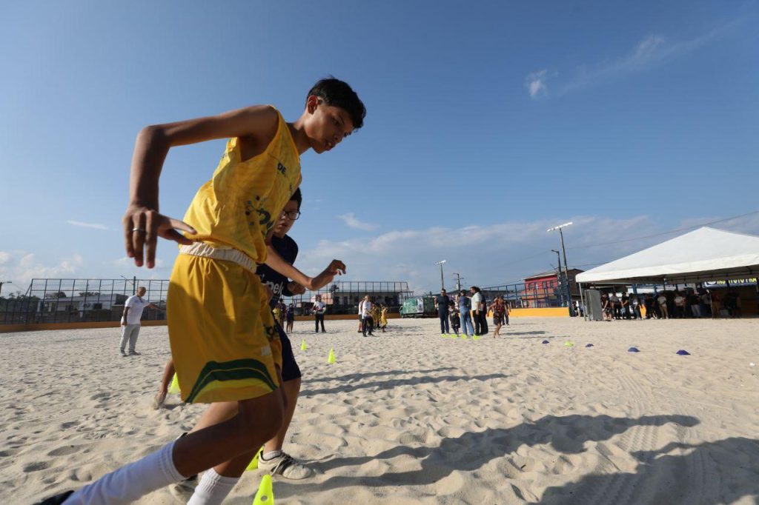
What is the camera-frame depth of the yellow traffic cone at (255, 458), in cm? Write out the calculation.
Edge pixels: (262, 448), (248, 470)
Real size across the line of sight ≈ 17.0 cm
Size in the image = sqrt((262 - 248)^2 + (470 - 448)^2) = 26 px
Focal length ≈ 350 px
Depth = focal length * real size / size in the image = 350 * 17.0 / 26 = 228.8 cm
